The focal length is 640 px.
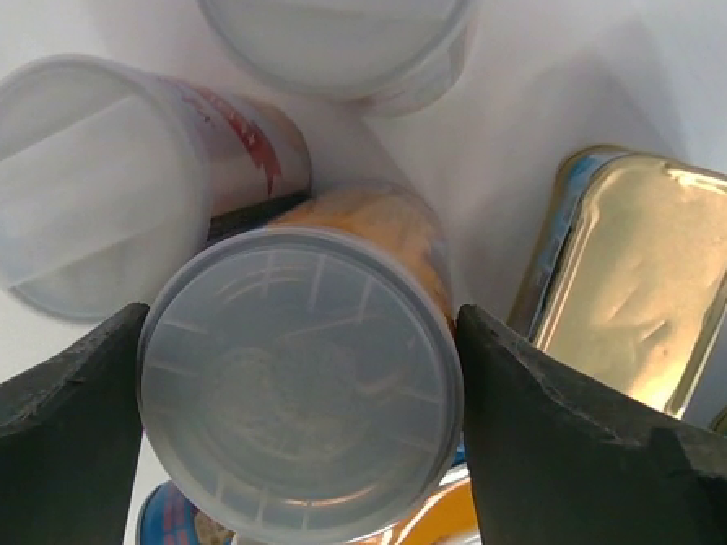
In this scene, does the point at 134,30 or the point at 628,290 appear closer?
the point at 628,290

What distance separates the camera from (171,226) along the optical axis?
143 mm

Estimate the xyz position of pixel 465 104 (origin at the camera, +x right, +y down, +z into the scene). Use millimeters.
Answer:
(39, -64, 245)

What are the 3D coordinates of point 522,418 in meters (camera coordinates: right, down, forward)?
(0.025, 0.023, 0.105)

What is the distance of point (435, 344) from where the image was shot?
11.8 cm

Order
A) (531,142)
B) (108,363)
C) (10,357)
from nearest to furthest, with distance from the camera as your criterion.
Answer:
(108,363), (531,142), (10,357)

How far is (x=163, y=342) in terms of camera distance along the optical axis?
123mm

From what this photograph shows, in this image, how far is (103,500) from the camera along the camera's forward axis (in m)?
0.11

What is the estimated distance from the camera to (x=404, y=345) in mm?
118

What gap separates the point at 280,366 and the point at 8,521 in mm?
57

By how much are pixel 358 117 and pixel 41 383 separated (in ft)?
0.60

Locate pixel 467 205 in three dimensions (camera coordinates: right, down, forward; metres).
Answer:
(0.040, -0.026, 0.252)

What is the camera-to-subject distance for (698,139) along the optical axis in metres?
0.24

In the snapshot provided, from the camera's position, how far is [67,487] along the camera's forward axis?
89 mm

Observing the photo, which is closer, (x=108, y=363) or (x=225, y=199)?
(x=108, y=363)

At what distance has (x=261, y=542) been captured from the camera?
0.438 ft

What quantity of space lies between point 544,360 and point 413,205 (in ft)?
0.44

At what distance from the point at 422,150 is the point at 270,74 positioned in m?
0.12

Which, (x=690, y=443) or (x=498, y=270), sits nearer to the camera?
(x=690, y=443)

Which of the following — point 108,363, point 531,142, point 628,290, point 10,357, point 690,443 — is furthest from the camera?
point 10,357

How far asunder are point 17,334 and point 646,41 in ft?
0.97

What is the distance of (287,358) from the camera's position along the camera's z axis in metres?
0.12
